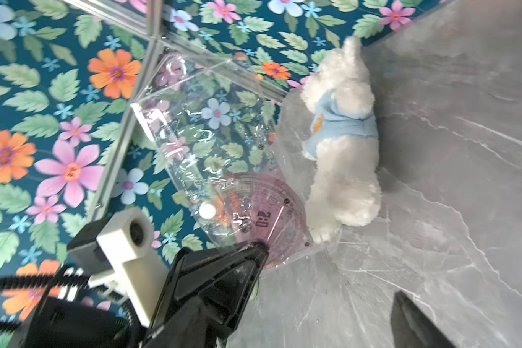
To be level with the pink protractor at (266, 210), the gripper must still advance 0.115 m.
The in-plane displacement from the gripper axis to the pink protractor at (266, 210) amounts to 0.022 m to the left and 0.042 m down.
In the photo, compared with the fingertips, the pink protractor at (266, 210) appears higher.
